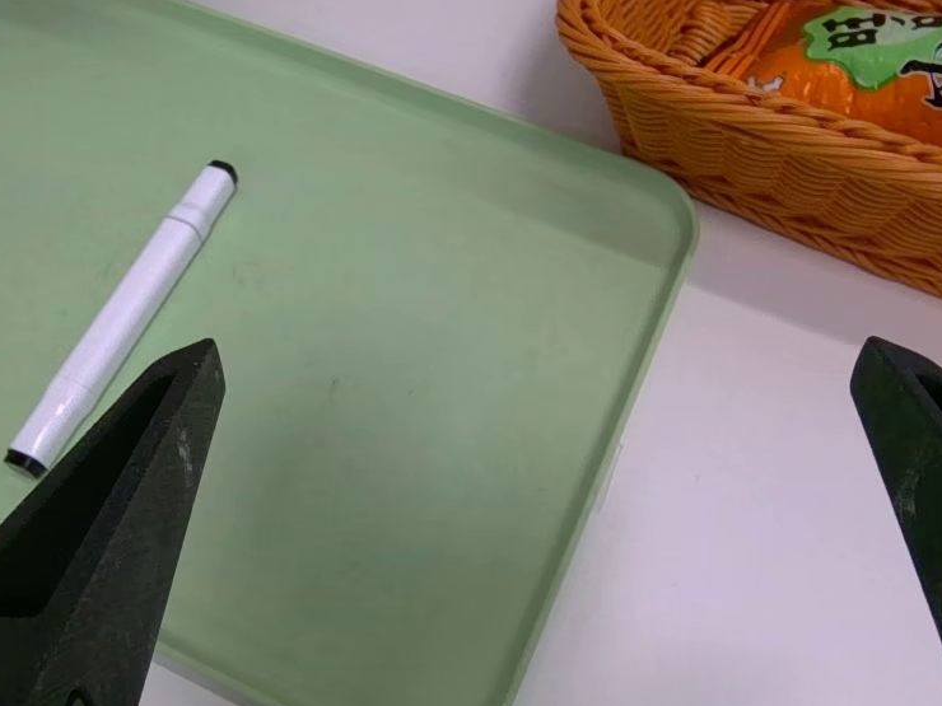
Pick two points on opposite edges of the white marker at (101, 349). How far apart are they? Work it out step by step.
True size ≈ 14.9 cm
Edges: (20, 469), (228, 165)
Apparent size = √((228 - 20)² + (469 - 165)²) = 368 px
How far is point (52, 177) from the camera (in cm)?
36.5
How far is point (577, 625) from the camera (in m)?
0.286
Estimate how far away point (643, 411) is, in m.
0.325
